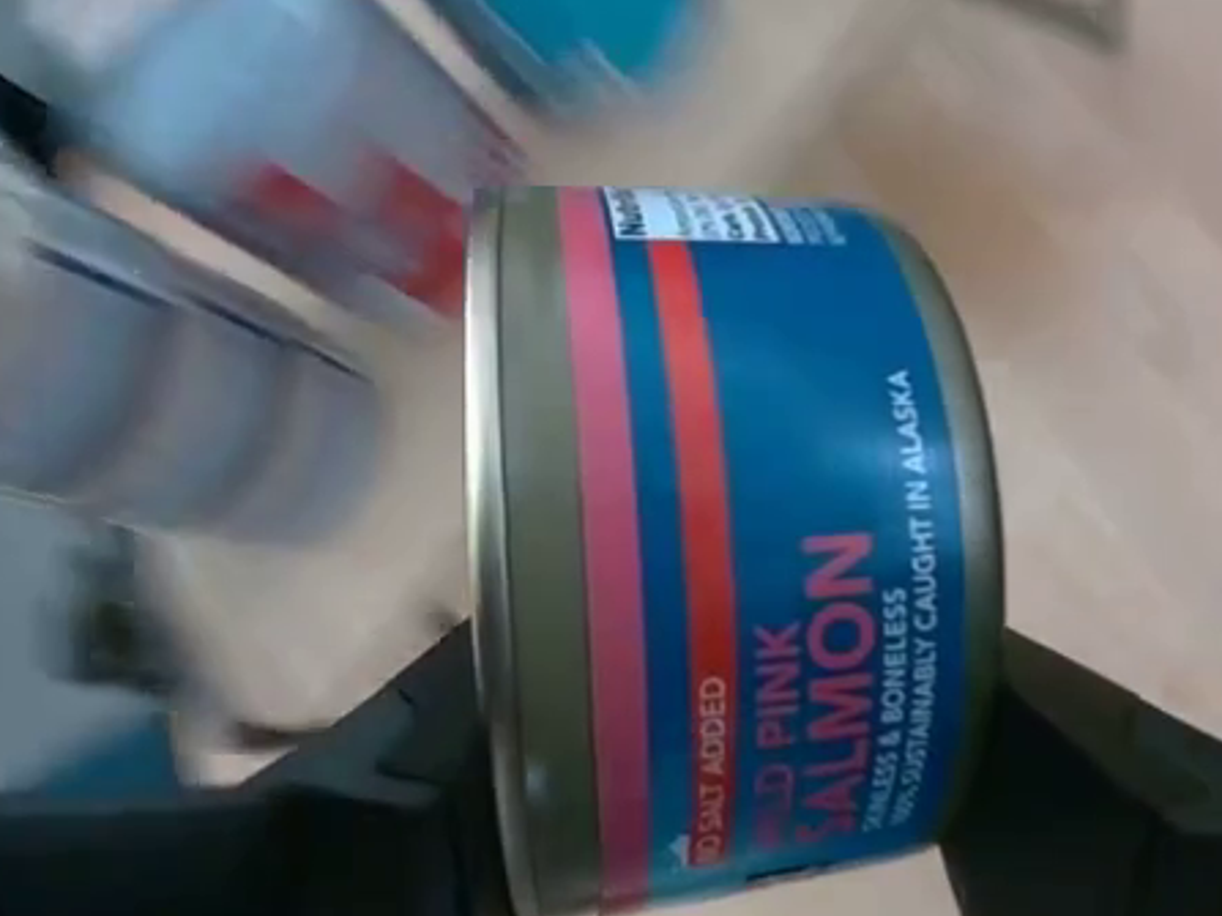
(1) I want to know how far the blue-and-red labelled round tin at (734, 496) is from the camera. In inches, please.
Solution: It's about 2.6in away.
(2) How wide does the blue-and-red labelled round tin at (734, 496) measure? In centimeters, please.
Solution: Just about 4.2cm.
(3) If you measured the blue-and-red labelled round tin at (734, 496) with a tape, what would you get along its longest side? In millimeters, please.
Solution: That's around 62mm.
